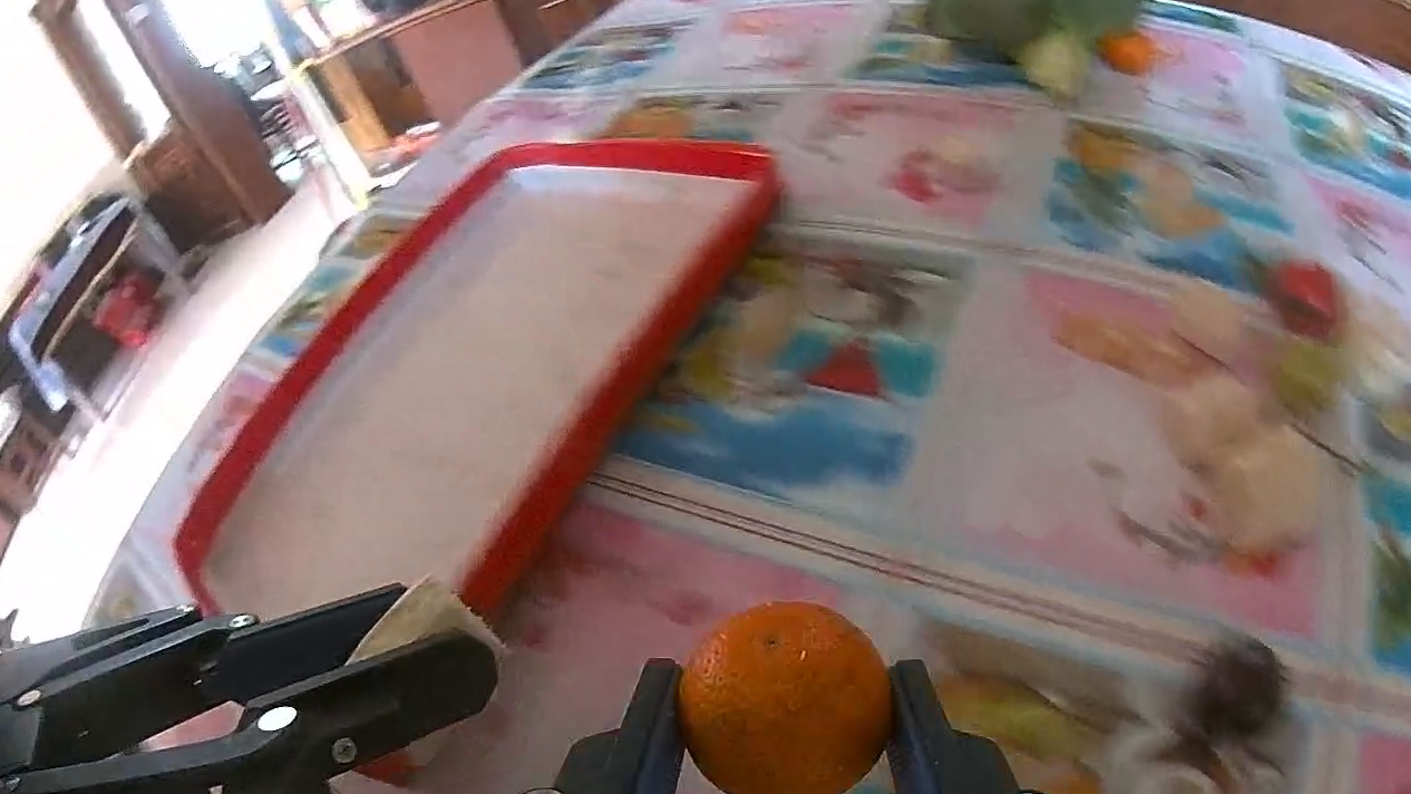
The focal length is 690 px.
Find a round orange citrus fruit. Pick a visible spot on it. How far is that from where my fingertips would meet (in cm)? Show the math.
Where the fingertips would meet: pixel (782, 688), depth ≈ 12.9 cm
Round orange citrus fruit: pixel (785, 699), depth ≈ 10.3 cm
Forward = object depth - fingertip depth = 10.3 - 12.9 = -2.6 cm
Right of the fingertips ≈ 0.0 cm
Down from the fingertips ≈ -0.6 cm
Straight-line distance = sqrt(forward^2 + right^2 + down^2) = sqrt((-2.6)^2 + 0.0^2 + (-0.6)^2) = 2.7 cm
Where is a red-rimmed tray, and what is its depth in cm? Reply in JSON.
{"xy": [476, 377], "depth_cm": 27.7}
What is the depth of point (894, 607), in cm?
18.9
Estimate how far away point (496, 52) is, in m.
1.211
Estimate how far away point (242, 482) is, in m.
0.269
